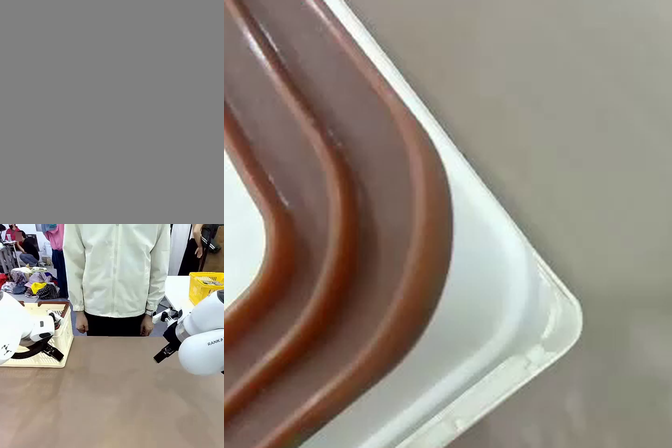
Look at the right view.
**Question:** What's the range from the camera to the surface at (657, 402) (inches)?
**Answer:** 8.8

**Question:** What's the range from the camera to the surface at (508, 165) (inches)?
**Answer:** 10.4

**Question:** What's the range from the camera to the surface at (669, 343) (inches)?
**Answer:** 8.9

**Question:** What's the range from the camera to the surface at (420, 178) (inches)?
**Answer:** 3.6

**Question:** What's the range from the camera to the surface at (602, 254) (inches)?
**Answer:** 9.6

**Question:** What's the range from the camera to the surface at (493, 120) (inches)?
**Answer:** 10.7

